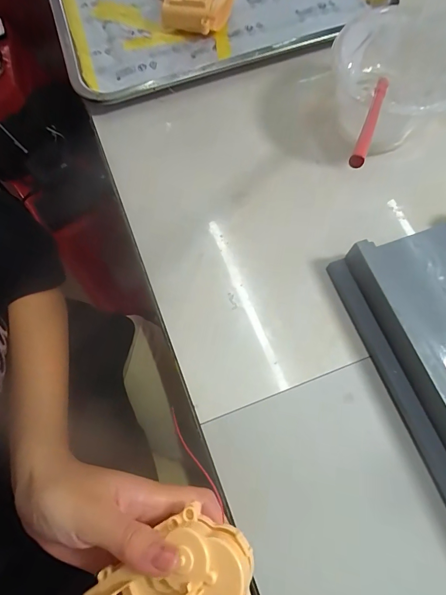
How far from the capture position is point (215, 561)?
0.172m

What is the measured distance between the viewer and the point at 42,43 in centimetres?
106.3

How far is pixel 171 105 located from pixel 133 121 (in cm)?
4.5

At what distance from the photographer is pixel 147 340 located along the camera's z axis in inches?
15.84

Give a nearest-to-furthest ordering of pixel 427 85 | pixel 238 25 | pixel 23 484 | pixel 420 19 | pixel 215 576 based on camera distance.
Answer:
pixel 215 576 < pixel 23 484 < pixel 420 19 < pixel 427 85 < pixel 238 25

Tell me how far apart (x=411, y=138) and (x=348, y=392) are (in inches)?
9.45

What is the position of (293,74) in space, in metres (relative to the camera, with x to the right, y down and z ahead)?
(0.075, -0.239, 0.375)

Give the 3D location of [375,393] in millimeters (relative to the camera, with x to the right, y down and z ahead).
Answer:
(112, 72, 259)

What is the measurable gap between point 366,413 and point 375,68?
315 mm

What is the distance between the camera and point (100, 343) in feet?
1.430

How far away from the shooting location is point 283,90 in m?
0.373

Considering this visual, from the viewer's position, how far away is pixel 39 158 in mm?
655

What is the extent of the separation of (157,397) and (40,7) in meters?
1.228

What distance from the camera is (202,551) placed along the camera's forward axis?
174mm

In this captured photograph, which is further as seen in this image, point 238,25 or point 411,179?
point 238,25

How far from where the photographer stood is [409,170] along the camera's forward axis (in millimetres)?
344

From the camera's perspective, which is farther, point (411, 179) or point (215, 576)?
point (411, 179)

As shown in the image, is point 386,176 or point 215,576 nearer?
point 215,576

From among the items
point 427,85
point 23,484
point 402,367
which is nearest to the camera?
point 23,484

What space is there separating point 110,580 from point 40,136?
2.470 feet

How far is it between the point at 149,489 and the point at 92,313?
27.8 cm

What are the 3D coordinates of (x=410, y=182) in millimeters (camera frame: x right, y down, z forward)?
(185, -114, 350)

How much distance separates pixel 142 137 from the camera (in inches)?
13.61
